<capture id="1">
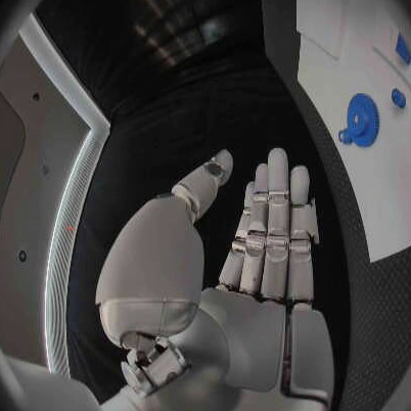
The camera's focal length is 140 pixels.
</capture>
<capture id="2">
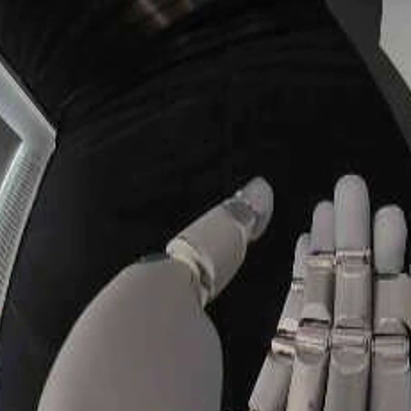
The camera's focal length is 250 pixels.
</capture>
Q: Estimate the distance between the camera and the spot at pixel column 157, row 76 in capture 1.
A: The depth is 96.8cm.
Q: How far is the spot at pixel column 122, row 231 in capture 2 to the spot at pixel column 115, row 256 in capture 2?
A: I get 7.7cm.
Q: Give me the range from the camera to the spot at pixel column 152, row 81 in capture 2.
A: The depth is 121.1cm.
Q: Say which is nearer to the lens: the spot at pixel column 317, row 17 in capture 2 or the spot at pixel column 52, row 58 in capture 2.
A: The spot at pixel column 317, row 17 in capture 2 is in front.
